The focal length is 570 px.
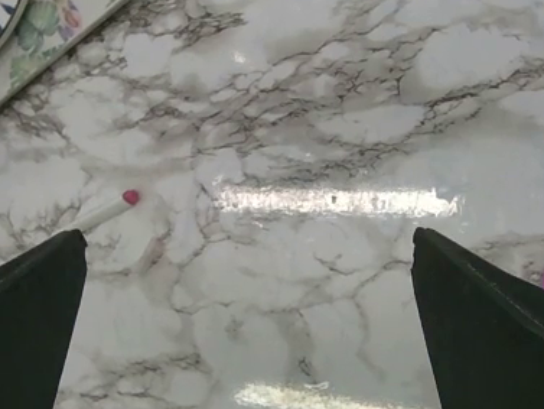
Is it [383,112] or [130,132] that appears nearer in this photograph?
[383,112]

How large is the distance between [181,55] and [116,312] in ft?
0.721

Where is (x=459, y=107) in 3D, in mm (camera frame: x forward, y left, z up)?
(360, -120, 62)

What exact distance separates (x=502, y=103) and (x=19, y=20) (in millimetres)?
467

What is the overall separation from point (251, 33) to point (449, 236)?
0.216 metres

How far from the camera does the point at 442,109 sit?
36.5 cm

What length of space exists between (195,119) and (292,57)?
0.308 ft

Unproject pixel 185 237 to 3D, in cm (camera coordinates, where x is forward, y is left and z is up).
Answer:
(44.7, 6.8, -2.5)

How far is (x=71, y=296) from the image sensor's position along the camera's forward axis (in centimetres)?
14.0

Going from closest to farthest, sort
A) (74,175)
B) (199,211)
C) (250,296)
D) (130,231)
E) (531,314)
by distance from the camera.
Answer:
(531,314), (250,296), (199,211), (130,231), (74,175)

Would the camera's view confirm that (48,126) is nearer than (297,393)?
No

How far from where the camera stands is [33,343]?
11.9cm

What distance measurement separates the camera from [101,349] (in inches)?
18.70

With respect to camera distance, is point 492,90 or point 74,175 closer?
point 492,90

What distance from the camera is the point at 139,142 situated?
0.479m

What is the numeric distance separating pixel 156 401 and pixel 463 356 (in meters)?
0.376

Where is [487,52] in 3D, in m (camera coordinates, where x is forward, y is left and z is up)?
(0.355, -0.137, 0.097)

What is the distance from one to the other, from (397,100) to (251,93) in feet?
0.377

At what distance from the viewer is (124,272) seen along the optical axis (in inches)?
18.58

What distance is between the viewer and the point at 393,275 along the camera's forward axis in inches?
14.55

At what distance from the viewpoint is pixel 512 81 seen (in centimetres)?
34.6

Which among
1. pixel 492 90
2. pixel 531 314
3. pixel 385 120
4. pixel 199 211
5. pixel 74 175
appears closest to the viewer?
pixel 531 314

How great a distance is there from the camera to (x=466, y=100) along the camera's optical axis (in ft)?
1.175
